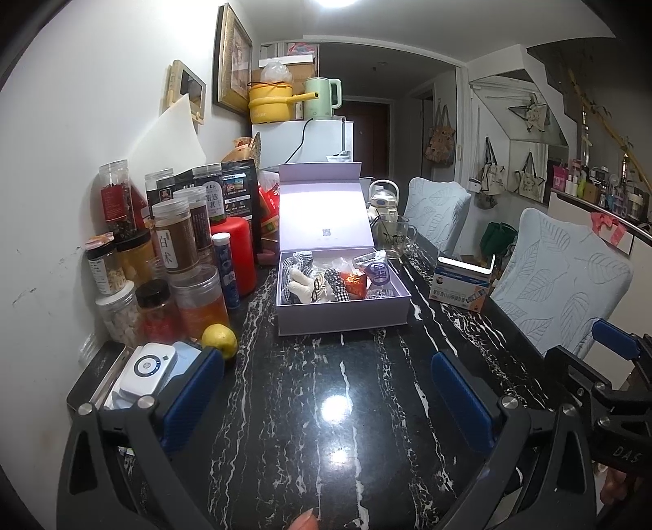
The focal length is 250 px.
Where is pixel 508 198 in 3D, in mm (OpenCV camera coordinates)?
(1820, -761, 1902)

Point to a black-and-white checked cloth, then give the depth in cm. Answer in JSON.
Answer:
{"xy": [338, 281], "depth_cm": 46.7}

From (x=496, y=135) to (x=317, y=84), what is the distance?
70.67 inches

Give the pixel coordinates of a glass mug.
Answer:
(394,236)

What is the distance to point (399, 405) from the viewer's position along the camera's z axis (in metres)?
0.273

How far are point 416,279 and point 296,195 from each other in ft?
1.215

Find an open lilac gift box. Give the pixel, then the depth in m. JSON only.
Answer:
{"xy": [341, 318], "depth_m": 0.398}

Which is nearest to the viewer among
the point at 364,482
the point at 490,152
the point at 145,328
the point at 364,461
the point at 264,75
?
the point at 364,482

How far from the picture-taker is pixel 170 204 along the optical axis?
290 millimetres

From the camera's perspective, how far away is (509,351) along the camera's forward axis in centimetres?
33.1

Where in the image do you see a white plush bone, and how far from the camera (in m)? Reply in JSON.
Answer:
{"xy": [300, 279], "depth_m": 0.445}

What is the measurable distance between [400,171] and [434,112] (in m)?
1.452

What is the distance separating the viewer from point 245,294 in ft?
1.662

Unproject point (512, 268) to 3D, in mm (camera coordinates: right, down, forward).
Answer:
(599, -23, 634)

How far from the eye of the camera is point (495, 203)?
1.881 meters

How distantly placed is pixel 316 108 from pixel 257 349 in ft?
3.846

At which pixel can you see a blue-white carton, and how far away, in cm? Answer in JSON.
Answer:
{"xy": [463, 281], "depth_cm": 43.5}

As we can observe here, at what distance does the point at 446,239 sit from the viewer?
0.749 meters

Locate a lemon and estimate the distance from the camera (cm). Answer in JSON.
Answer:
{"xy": [219, 339], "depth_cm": 31.9}

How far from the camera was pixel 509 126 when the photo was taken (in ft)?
5.201

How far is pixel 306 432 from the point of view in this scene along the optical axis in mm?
245

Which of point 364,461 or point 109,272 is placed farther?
point 109,272
